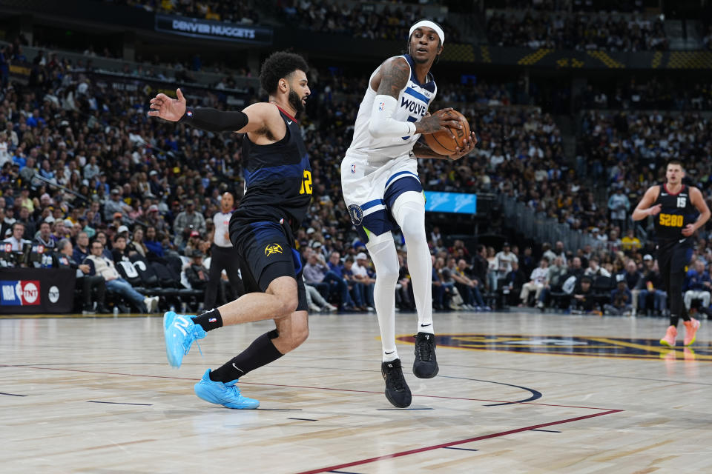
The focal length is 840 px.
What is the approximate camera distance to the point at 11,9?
27.2 metres

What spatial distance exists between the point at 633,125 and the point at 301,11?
565 inches

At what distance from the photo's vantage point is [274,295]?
4359mm

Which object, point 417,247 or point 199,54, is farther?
point 199,54

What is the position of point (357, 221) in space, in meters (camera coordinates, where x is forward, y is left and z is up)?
(5.18, -0.01, 0.10)

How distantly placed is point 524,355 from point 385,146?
356 cm

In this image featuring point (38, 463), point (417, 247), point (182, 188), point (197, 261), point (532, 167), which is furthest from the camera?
point (532, 167)

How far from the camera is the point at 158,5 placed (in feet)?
100

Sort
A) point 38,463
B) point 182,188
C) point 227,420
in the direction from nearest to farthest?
1. point 38,463
2. point 227,420
3. point 182,188

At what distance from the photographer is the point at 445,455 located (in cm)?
324

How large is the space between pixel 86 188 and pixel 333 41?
18.6 m

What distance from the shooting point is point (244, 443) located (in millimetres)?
3434

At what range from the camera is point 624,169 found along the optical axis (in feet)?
101

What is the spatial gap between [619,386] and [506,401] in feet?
4.20

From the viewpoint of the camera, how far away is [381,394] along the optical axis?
5121 mm

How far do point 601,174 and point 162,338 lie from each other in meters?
25.8

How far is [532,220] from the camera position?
26.7 m

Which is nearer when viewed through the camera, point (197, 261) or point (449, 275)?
point (197, 261)

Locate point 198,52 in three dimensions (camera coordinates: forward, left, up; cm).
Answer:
(3534, 665, 781)

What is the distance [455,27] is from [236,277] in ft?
91.2

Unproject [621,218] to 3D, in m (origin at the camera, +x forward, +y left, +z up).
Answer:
(26.56, -8.41, 0.58)

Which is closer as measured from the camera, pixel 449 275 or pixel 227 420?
pixel 227 420

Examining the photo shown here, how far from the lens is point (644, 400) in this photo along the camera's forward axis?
5.00 m
